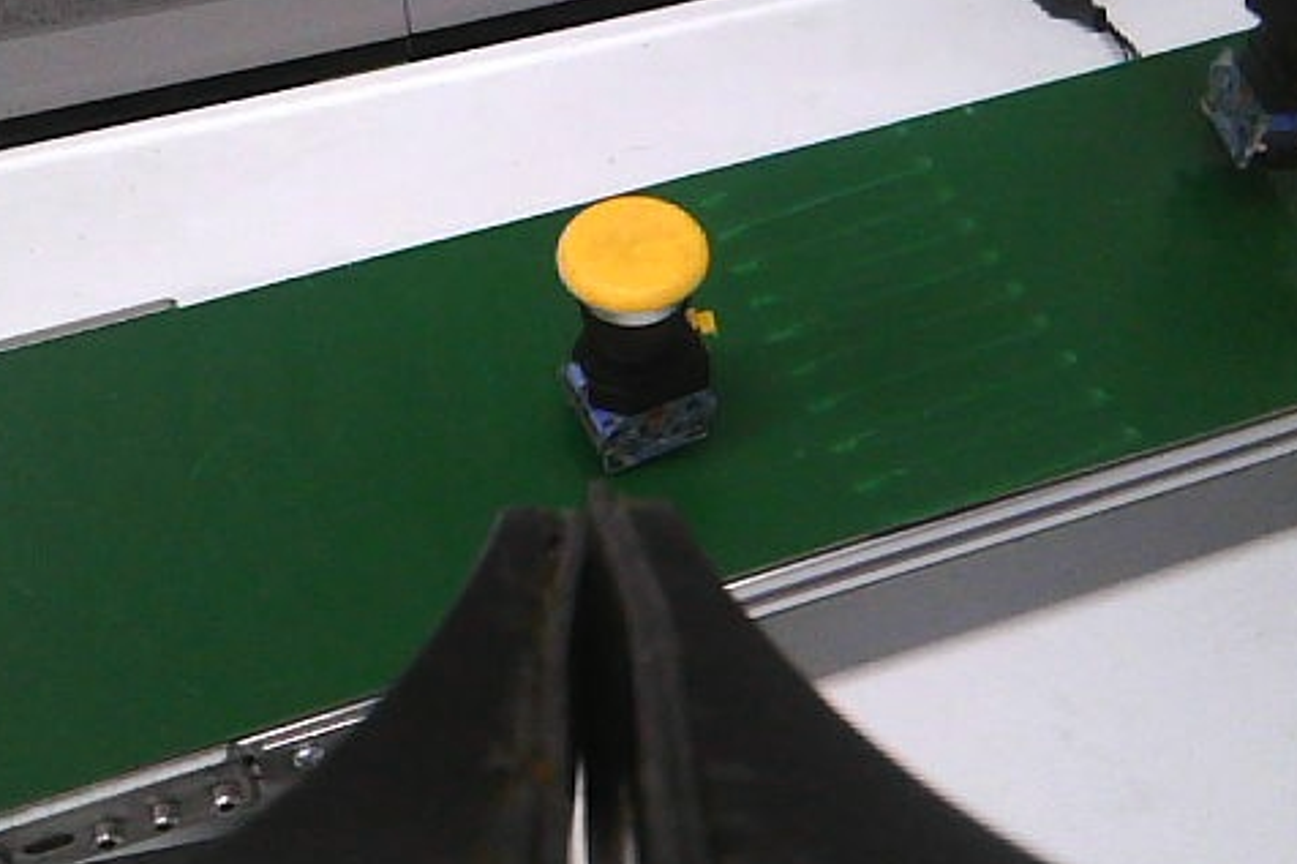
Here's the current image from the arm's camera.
The yellow button at pixel (633, 254) is approximately 0.04 meters in width.
From where the picture was taken, the yellow button at pixel (633, 254) is about 0.31 meters away.
